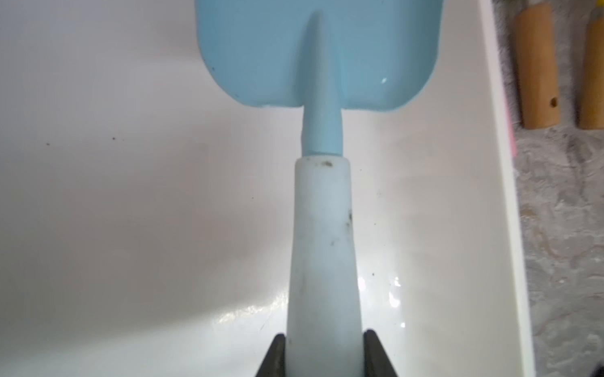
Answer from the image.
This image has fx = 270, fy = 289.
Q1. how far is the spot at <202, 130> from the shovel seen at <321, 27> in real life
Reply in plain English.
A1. Measured point to point, the shovel seen at <321, 27> and the spot at <202, 130> are 82 mm apart.

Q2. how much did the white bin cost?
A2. can't tell from the photo

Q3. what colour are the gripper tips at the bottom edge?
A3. The gripper tips are black.

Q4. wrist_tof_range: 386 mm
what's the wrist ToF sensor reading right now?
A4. 386 mm

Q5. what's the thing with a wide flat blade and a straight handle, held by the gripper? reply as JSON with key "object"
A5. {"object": "shovel"}

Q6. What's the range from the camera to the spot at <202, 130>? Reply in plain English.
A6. The estimated depth of the spot at <202, 130> from the camera is 144 mm.

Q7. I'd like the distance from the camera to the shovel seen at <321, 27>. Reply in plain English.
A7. The camera is separated from the shovel seen at <321, 27> by 88 mm.

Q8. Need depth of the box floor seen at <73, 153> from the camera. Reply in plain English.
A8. The box floor seen at <73, 153> is at a depth of 134 mm.

